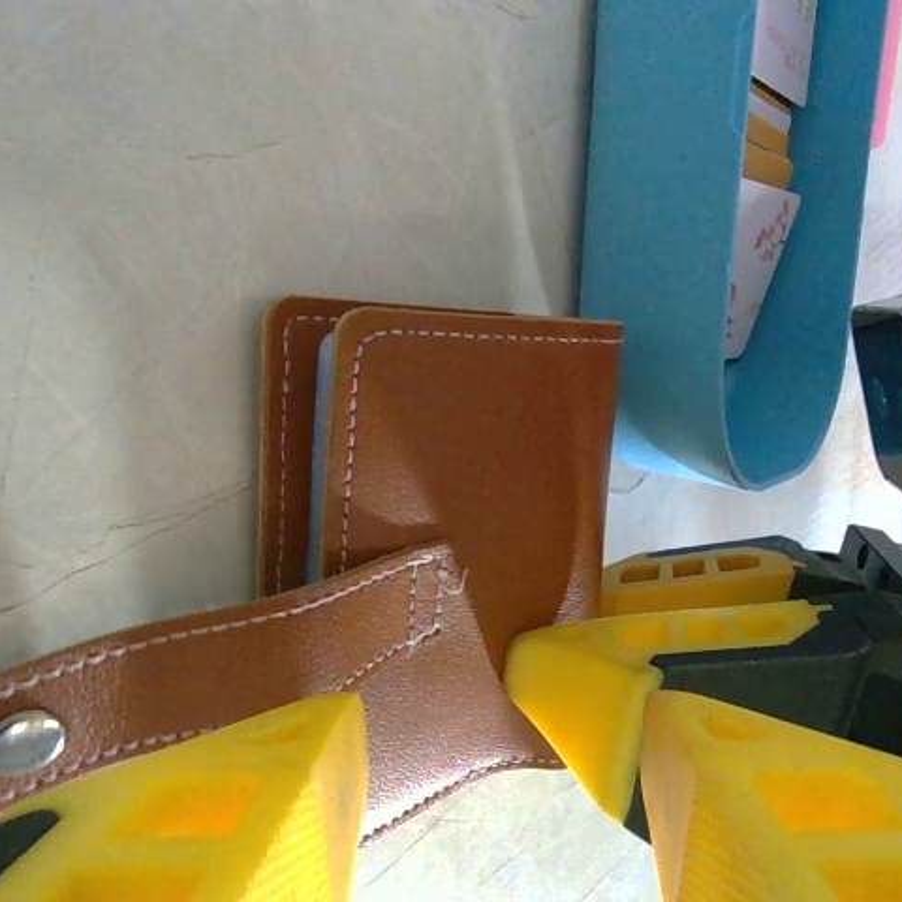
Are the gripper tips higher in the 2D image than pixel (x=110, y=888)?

Yes.

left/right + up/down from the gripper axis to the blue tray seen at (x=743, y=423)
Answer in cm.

The gripper should go 8.1cm to the right and 2.6cm down.

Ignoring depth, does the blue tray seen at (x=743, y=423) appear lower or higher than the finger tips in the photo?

The blue tray seen at (x=743, y=423) is higher in the photo.

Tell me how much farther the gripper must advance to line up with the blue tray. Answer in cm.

Estimated 15.6cm.

